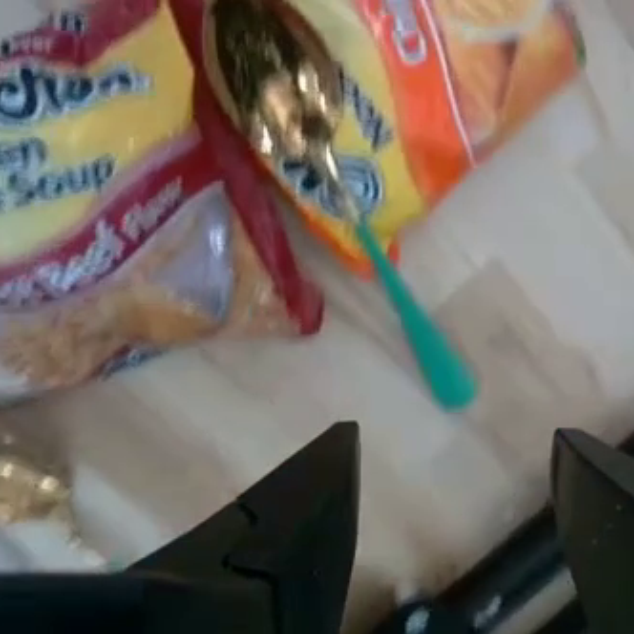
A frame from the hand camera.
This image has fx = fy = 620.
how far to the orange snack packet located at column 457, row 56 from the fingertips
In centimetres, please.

Looks like 13.6 cm.

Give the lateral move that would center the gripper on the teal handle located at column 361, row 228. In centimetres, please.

That's 2.4 cm to the left.

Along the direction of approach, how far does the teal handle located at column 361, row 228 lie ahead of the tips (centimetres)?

Looks like 11.6 cm.

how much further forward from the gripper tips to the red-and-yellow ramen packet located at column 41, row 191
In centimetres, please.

7.4 cm more.

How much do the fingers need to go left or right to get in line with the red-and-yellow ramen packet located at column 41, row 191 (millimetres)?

108 mm to the left to line up with the red-and-yellow ramen packet located at column 41, row 191.

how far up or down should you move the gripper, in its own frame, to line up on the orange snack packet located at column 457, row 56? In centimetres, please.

The gripper's vertical error to the orange snack packet located at column 457, row 56, expressed in its own frame, is 7.2 cm up.

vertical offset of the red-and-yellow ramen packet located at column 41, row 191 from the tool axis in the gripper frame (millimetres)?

The up/down offset of the red-and-yellow ramen packet located at column 41, row 191 from the tool axis, in the gripper frame, is 36 mm up.

